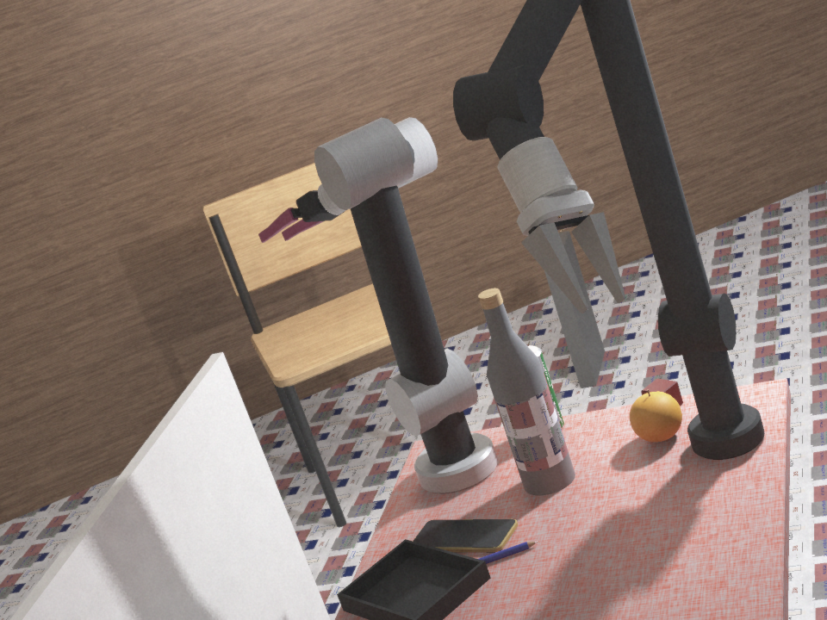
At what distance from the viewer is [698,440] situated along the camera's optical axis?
202.7 cm

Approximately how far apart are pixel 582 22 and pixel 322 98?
87.4 cm

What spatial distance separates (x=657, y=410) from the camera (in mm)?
2084

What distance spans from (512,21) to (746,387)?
8.807 ft

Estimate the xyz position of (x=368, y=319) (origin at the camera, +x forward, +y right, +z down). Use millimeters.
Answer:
(3987, -121, 24)

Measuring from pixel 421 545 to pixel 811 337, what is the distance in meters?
2.374

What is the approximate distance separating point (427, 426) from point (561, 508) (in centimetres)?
23.4

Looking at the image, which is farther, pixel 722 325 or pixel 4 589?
pixel 4 589

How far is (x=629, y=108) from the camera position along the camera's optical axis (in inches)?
72.67

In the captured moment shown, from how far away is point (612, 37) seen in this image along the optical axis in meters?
1.808

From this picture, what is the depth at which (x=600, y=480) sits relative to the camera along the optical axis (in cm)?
207.3

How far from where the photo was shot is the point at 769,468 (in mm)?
1966

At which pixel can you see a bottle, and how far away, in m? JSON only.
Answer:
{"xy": [525, 405], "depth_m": 2.032}

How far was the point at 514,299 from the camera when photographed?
16.188 feet

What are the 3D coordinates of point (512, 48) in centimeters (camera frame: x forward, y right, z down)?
(175.3, 11.7, -30.8)

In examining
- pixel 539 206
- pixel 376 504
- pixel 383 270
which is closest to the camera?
pixel 539 206

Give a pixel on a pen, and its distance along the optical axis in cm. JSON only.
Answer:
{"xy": [507, 552], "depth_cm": 196.5}

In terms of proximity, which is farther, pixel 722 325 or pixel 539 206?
pixel 722 325

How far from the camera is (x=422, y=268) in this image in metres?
4.815
